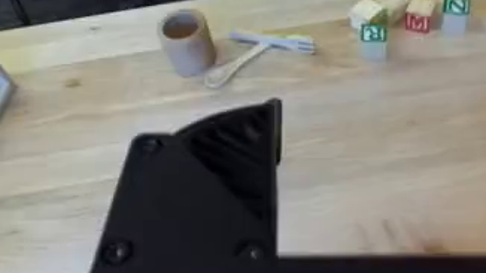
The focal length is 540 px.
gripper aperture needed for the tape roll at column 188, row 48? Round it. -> ~6 cm.
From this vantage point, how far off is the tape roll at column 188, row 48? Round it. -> ~63 cm.
